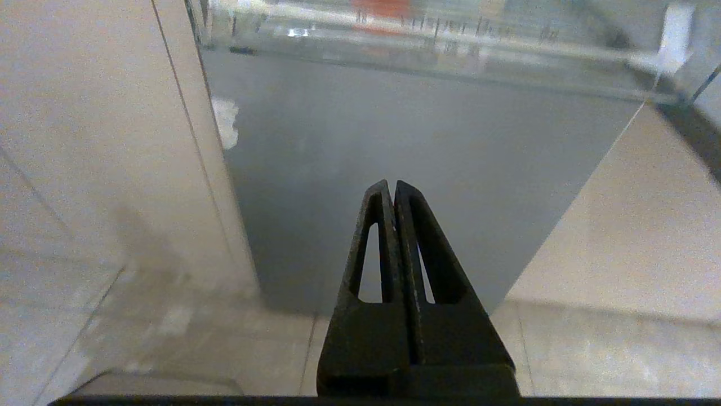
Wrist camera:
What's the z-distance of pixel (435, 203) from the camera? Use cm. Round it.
66 centimetres

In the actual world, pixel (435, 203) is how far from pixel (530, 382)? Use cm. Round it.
59 centimetres

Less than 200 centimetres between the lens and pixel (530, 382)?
yes

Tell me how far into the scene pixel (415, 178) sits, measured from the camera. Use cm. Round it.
62 centimetres

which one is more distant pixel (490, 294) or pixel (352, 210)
pixel (490, 294)

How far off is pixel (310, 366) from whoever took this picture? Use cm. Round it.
89 centimetres

